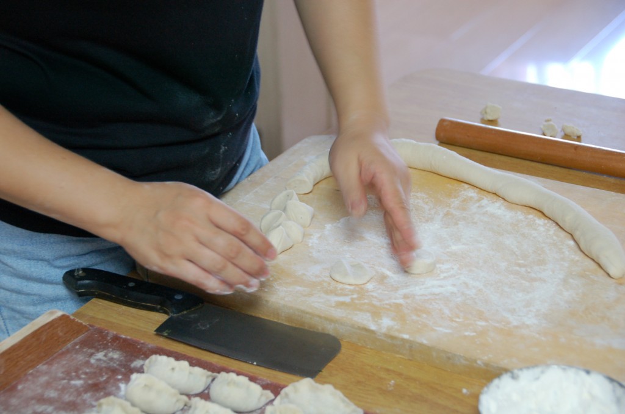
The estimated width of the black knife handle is 0.03m.
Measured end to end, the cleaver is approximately 0.27m.
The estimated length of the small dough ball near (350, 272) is 0.04m.
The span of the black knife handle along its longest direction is 0.14m.
